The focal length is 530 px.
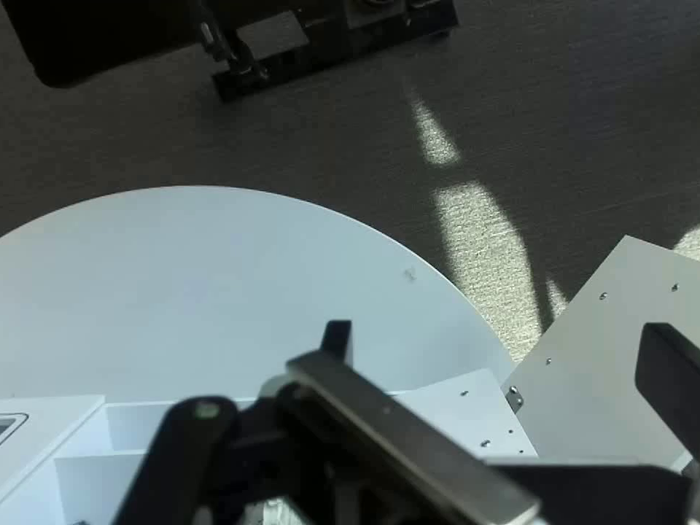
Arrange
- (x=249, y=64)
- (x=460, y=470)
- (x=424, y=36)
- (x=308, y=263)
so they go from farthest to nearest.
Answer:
(x=424, y=36)
(x=308, y=263)
(x=249, y=64)
(x=460, y=470)

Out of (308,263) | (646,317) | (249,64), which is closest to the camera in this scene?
(646,317)

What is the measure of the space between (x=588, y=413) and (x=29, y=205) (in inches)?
57.81

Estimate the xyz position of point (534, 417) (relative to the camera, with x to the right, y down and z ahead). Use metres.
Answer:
(0.201, 0.169, 0.568)

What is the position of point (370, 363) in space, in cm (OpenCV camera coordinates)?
(2.8, 13.8, 72.9)

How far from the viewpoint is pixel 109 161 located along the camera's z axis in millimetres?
1435

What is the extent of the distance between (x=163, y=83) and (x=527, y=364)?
3.796 feet

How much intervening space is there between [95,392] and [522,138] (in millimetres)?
1121

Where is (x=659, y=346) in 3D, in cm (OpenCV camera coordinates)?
(8.7, 2.4, 14.3)

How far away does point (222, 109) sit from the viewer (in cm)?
139.0

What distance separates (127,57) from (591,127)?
1171 millimetres

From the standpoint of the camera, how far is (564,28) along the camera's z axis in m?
1.301

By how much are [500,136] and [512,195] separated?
0.158 meters

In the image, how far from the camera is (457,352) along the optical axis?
0.728 metres

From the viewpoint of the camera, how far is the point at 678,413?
0.438 ft

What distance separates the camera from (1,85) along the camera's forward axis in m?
1.411

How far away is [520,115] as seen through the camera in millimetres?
1356

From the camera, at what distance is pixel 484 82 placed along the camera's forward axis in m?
1.342

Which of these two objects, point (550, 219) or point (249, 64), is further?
point (550, 219)

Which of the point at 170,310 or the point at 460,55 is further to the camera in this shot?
the point at 460,55

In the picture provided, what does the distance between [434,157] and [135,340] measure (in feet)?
2.987

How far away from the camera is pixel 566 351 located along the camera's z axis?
1.920 feet
